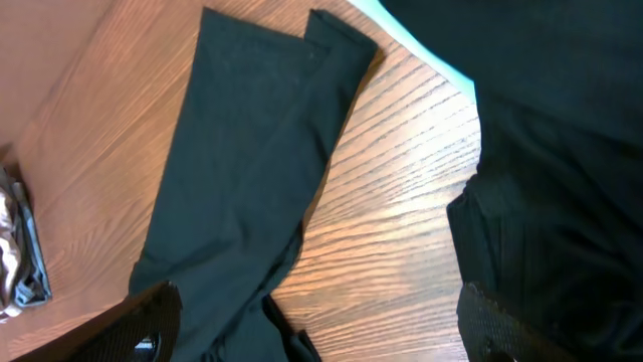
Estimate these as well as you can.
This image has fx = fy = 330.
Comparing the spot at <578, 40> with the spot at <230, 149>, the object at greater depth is the spot at <230, 149>.
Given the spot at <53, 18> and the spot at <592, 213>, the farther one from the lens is the spot at <53, 18>.
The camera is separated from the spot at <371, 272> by 0.272 m.
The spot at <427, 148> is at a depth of 0.239 m.
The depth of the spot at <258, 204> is 0.330 m.
